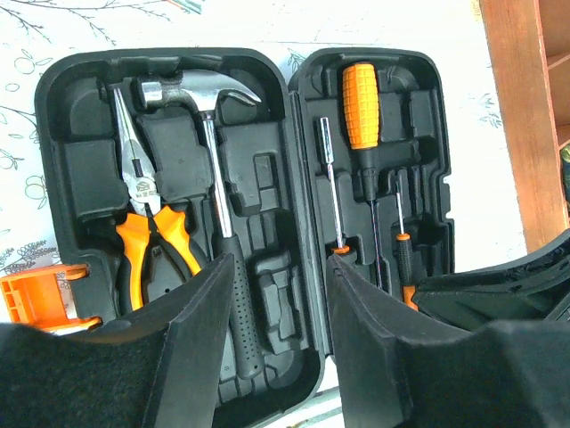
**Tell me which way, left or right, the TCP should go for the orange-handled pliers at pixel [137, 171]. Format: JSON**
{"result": "left"}

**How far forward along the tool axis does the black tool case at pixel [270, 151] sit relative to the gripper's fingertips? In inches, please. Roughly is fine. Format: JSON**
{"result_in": 4}

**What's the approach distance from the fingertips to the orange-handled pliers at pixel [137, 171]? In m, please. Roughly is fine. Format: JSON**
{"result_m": 0.07}

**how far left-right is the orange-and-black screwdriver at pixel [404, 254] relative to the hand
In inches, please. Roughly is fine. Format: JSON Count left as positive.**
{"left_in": -4}

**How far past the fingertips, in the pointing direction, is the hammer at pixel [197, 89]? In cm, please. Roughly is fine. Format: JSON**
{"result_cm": 11}

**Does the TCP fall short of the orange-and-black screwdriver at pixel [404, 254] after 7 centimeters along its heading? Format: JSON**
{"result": true}

